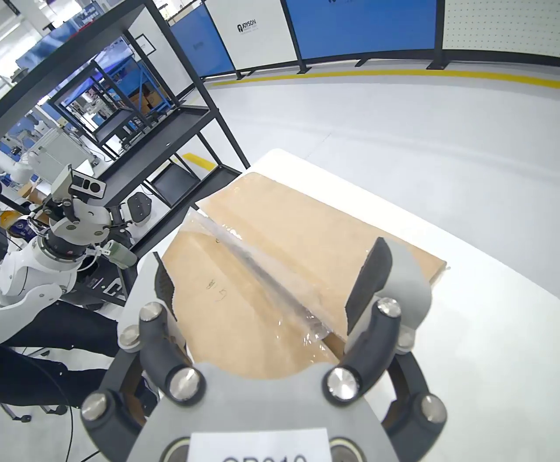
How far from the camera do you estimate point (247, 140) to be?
207.4 cm

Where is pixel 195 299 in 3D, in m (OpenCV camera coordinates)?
(-0.095, 0.086, 0.267)

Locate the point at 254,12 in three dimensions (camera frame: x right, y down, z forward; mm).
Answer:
(-186, -2531, 2254)

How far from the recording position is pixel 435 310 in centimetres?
29.3

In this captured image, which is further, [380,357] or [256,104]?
[256,104]

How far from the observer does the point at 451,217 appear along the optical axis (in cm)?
91.8

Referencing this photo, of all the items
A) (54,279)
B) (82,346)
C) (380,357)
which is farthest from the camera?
(82,346)

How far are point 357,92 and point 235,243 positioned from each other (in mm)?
2123

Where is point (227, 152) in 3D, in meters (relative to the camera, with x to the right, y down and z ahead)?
(-0.417, -0.744, 1.998)

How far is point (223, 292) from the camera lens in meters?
0.251

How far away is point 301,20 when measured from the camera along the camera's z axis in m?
2.069

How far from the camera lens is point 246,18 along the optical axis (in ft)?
7.726

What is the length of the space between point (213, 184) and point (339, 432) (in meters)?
1.096

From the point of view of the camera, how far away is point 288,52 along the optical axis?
7.888 ft

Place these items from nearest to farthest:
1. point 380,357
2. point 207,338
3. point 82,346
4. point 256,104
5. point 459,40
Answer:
1. point 380,357
2. point 207,338
3. point 82,346
4. point 459,40
5. point 256,104

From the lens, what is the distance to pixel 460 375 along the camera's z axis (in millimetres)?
245

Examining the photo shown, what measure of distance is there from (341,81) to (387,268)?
2.525 m

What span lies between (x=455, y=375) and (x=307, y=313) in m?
0.232

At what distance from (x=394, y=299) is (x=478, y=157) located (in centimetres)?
149.1

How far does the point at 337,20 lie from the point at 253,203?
258.2 cm

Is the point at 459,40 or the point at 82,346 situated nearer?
the point at 82,346

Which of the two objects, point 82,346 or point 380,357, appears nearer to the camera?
point 380,357

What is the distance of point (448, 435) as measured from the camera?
220 millimetres
